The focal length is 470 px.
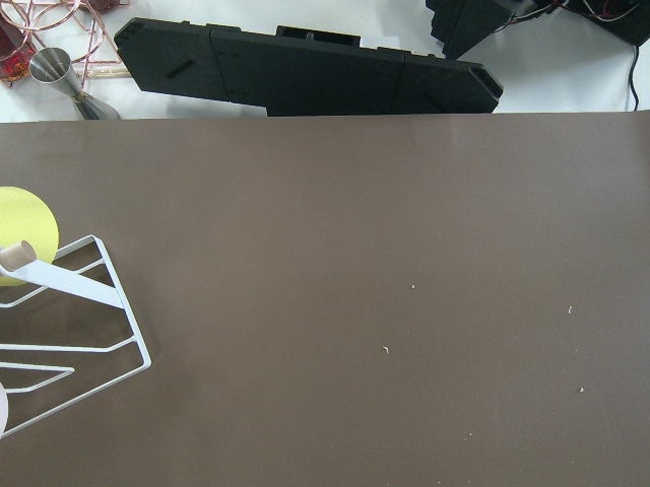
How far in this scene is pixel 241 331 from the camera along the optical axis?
16.87 inches

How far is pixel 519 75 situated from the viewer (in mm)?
624

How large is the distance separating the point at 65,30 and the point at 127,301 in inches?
16.07

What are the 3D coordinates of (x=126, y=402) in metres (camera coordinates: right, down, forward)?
(-0.173, 0.136, 0.411)

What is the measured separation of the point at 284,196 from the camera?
1.512ft

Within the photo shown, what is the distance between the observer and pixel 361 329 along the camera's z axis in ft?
1.416

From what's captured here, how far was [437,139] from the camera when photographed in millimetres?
480

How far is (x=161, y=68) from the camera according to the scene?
51.0 cm

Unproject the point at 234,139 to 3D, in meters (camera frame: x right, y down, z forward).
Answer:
(-0.092, -0.107, 0.474)

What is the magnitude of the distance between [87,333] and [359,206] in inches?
10.84

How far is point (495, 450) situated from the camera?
40.9 cm

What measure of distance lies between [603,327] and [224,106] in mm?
485

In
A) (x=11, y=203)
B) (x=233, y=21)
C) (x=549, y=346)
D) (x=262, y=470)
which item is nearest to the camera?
(x=11, y=203)

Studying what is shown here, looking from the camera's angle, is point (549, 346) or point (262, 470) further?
point (549, 346)

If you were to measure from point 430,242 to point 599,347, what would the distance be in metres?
0.181

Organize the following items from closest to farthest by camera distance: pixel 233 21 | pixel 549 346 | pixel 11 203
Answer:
pixel 11 203 → pixel 549 346 → pixel 233 21

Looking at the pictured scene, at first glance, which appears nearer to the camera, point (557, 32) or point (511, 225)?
point (511, 225)

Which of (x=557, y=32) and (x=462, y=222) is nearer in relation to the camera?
(x=462, y=222)

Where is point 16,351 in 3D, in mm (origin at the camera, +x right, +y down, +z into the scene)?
(-275, 94, 419)

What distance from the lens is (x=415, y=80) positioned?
1.541 feet

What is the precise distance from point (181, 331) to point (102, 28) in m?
0.380

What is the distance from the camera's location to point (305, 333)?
430 millimetres

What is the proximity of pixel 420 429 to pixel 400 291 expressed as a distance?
0.122 metres
